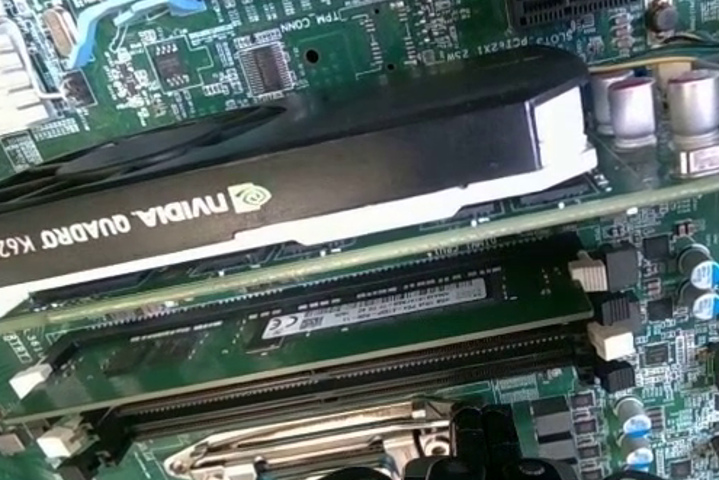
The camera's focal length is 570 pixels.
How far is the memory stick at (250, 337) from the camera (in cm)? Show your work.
Real size: about 13.8 cm
Endpoints: (10, 384), (568, 276)
Size in pixels = sqrt((568 - 10)^2 + (384 - 276)^2) = 568 px
Depth = focal length * real size / size in pixels = 570 * 13.8 / 568 = 13.8 cm
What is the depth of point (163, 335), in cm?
14.9
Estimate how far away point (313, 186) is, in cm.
6.6
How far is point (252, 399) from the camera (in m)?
0.167
